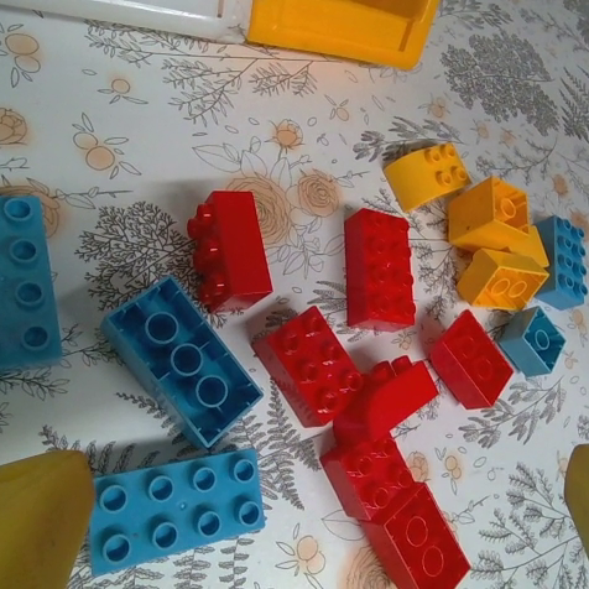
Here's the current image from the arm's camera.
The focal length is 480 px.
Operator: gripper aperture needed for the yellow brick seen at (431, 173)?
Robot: 0.031m
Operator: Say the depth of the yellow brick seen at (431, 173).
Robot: 0.301m
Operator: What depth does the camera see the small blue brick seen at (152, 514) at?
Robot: 0.173m
